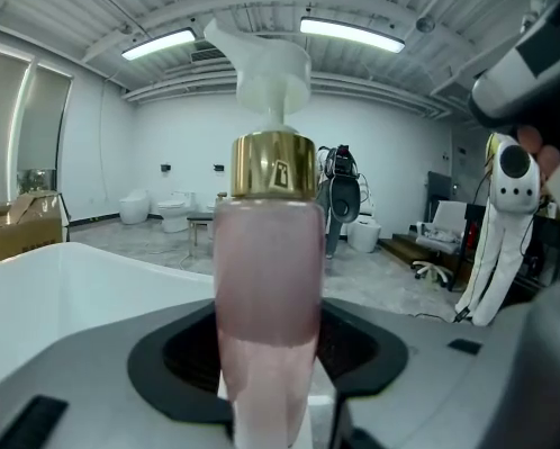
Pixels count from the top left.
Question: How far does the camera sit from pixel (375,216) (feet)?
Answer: 9.8

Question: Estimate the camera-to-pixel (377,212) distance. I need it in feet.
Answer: 9.8

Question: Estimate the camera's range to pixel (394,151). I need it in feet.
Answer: 8.9

